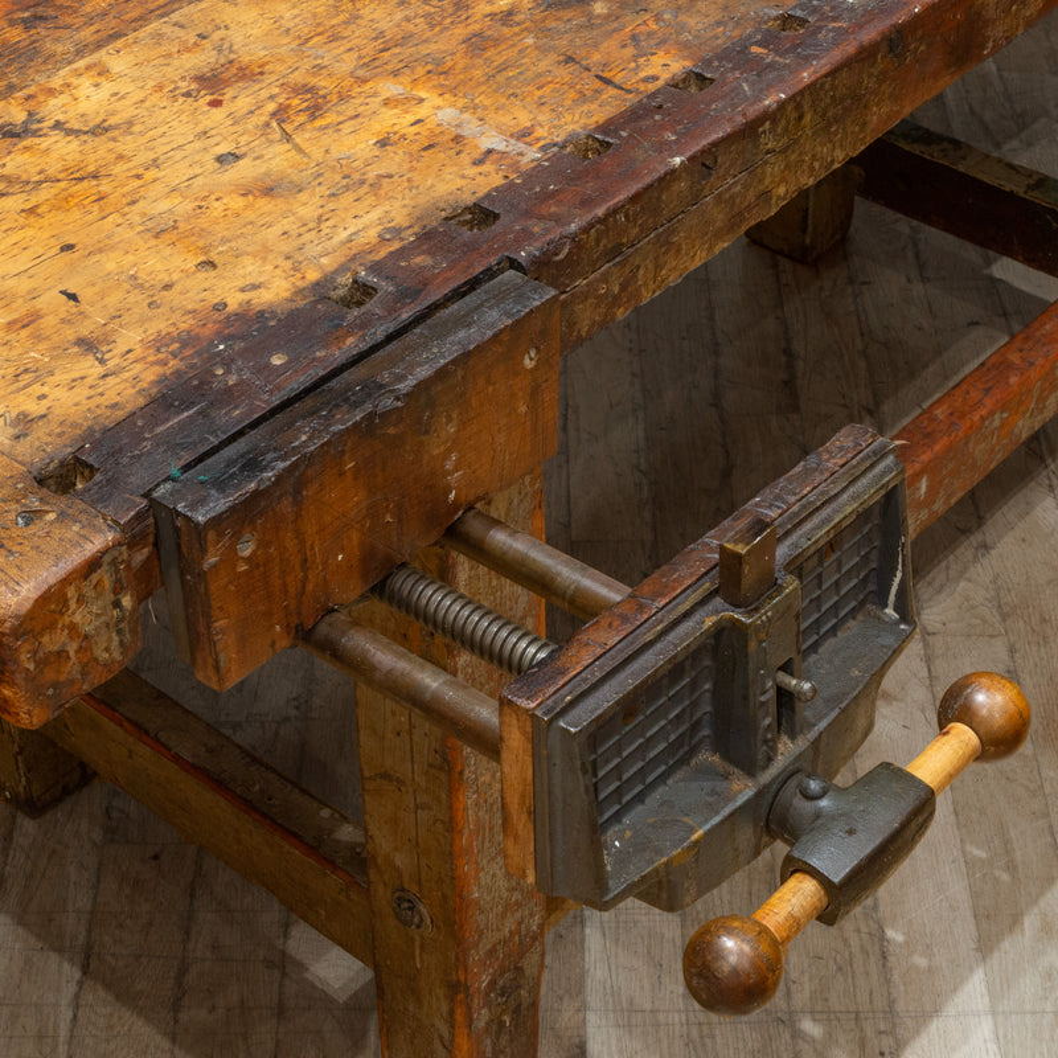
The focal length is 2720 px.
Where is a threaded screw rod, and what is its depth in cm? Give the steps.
Pixel: (463, 620)
Opposite edges: (384, 579), (541, 660)
Apparent size = sqrt((541 - 384)^2 + (660 - 579)^2) = 177 px
Actual size ≈ 8.8 cm
Distance = focal length * actual size / apparent size = 2720 * 8.8 / 177 = 135.2 cm
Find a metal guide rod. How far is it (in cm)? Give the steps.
Pixel: (407, 680)
Opposite edges: (315, 624), (497, 733)
Apparent size = sqrt((497 - 315)^2 + (733 - 624)^2) = 212 px
Actual size ≈ 10.5 cm
Distance = focal length * actual size / apparent size = 2720 * 10.5 / 212 = 134.7 cm
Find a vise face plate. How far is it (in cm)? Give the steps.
Pixel: (712, 689)
Opposite edges: (545, 888), (902, 471)
Apparent size = sqrt((902 - 545)^2 + (888 - 471)^2) = 549 px
Actual size ≈ 25.7 cm
Distance = focal length * actual size / apparent size = 2720 * 25.7 / 549 = 127.3 cm
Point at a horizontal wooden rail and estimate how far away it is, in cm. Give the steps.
Pixel: (225, 804)
Opposite edges: (82, 698), (370, 926)
Apparent size = sqrt((370 - 82)^2 + (926 - 698)^2) = 367 px
Actual size ≈ 24.9 cm
Distance = focal length * actual size / apparent size = 2720 * 24.9 / 367 = 184.5 cm
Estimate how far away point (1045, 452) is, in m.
2.423
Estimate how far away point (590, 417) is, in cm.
246.9
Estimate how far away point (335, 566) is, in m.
1.345
